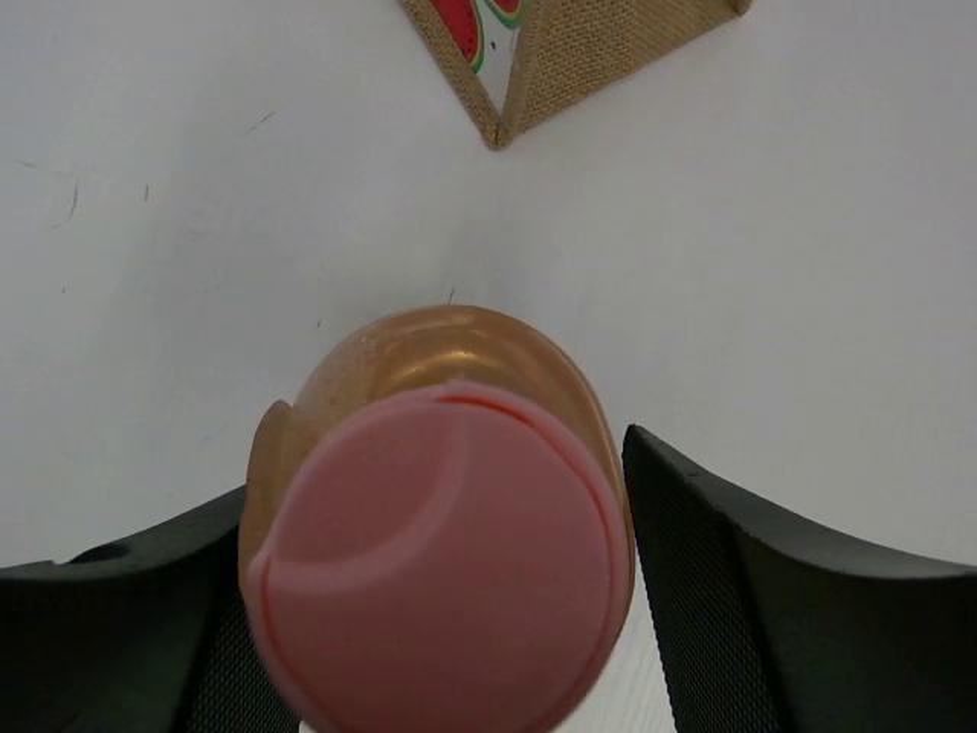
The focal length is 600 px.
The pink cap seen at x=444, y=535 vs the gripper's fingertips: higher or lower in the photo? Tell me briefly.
The pink cap seen at x=444, y=535 is lower in the photo.
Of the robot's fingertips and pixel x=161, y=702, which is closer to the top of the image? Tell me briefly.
The robot's fingertips are closer to the top edge than pixel x=161, y=702.
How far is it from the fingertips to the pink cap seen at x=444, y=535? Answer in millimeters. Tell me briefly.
78 millimetres in a straight line.
